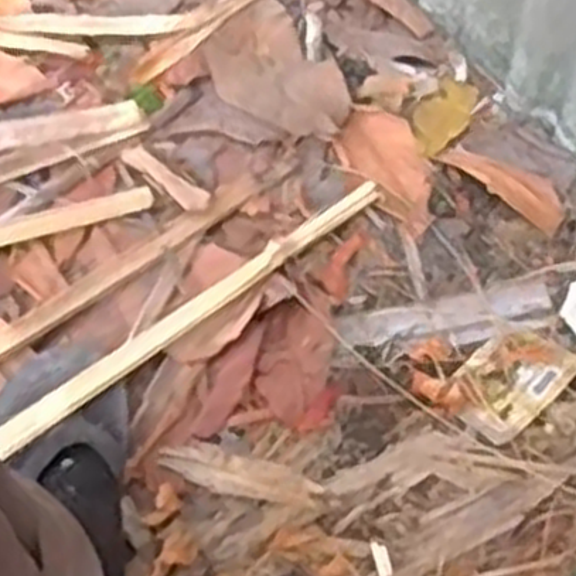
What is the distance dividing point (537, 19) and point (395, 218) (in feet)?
0.734

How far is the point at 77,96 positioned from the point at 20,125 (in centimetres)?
8.7

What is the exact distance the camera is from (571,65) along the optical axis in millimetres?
944

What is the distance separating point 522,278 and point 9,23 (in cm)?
60.9

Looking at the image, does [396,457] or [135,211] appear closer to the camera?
[396,457]

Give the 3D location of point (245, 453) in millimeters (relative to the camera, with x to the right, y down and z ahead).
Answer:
(-34, 135, 872)

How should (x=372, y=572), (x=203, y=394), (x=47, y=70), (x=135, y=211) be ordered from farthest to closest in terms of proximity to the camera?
(x=47, y=70) > (x=135, y=211) > (x=203, y=394) > (x=372, y=572)

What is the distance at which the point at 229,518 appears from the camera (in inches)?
32.93

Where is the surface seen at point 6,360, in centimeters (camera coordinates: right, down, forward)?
(-23.7, 6.1, 91.5)

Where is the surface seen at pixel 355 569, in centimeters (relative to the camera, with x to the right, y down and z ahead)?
(5.2, 21.4, 81.0)

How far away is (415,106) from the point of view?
101.6 cm

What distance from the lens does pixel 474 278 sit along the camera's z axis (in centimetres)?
94.2

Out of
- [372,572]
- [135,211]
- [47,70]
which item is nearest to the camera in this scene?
[372,572]

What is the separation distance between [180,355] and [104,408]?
0.269 ft

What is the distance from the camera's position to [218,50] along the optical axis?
1.102 meters

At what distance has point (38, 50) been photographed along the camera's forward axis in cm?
112.9

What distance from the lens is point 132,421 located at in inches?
35.51

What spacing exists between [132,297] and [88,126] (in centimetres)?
19.5

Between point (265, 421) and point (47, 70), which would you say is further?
point (47, 70)

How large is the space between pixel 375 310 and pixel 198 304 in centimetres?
15.5

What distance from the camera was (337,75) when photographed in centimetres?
102.8

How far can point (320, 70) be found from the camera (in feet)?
3.377

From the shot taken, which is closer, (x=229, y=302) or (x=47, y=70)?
(x=229, y=302)
